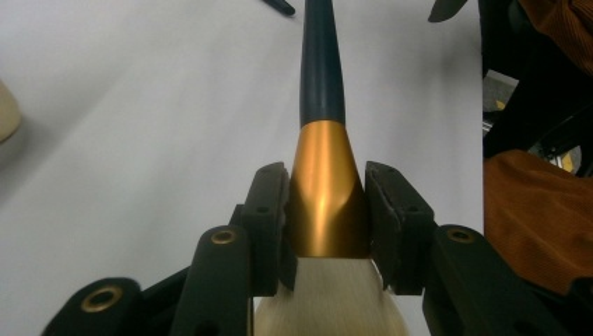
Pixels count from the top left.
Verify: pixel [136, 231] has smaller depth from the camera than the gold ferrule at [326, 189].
no
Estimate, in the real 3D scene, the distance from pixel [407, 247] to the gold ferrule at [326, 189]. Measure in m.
0.024 m
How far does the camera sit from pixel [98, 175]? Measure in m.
0.182 m
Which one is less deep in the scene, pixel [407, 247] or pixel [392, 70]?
pixel [407, 247]
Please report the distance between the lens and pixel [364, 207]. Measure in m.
0.085 m
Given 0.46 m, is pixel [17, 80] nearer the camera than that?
yes
